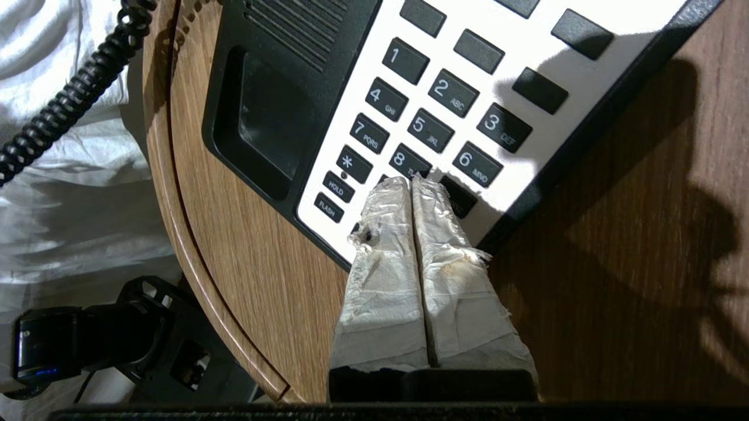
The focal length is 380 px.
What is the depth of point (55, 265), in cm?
51.2
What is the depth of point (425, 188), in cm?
12.4
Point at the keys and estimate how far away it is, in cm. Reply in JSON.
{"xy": [430, 128], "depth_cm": 13.0}
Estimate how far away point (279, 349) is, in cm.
25.8
